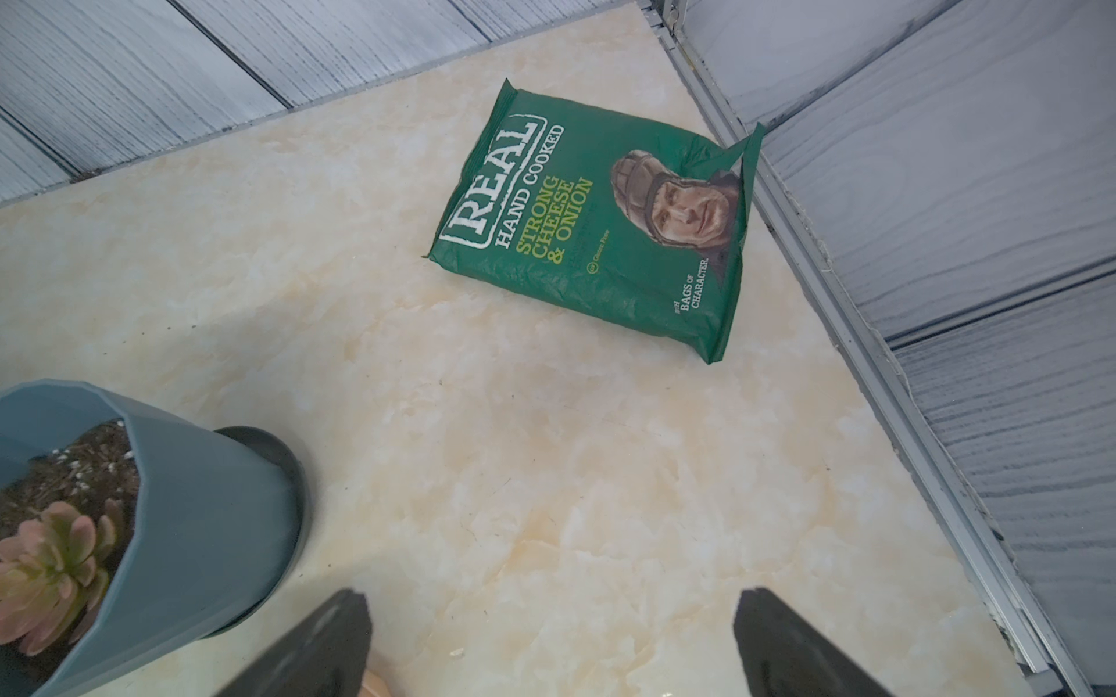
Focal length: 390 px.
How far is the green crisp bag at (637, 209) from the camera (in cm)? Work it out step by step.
Physical size ≈ 24.0 cm
Edges: (472, 151), (741, 246)
Apparent size = √((741 − 472)² + (246 − 151)²) = 285 px
Distance = focal length × physical size / apparent size = 390 × 24.0 / 285 = 32.8 cm
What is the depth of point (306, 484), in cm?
28.3
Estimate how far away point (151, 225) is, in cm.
37.9
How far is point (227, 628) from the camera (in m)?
0.245
